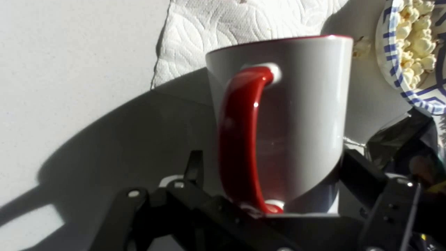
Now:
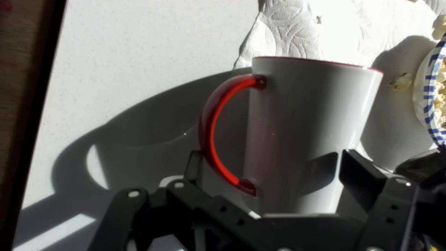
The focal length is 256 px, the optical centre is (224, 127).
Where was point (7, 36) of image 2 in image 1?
out of view
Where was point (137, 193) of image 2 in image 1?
on the gripper
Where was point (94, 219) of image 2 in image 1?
out of view
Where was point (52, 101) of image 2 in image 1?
out of view
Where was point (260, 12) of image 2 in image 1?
[171, 2]
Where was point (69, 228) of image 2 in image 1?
out of view
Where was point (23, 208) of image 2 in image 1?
out of view
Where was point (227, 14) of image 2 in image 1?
[130, 14]
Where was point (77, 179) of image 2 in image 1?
out of view
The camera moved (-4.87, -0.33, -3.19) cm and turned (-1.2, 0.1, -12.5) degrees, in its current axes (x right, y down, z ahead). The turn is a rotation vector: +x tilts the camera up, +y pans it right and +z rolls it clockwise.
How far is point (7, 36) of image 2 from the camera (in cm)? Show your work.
In image 1: out of view, so can't triangulate
Depth ≈ 20.7 cm
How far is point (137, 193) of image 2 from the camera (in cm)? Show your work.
In image 1: it moves with the camera, so can't triangulate
Depth ≈ 11.0 cm
